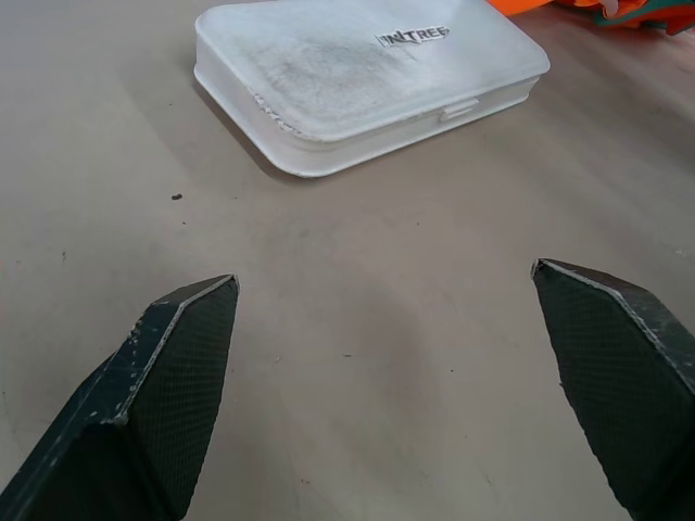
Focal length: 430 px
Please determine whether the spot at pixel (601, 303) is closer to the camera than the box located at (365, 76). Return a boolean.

True

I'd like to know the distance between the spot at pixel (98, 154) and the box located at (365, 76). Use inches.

4.4 in

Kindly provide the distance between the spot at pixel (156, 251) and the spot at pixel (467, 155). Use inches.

6.2 in

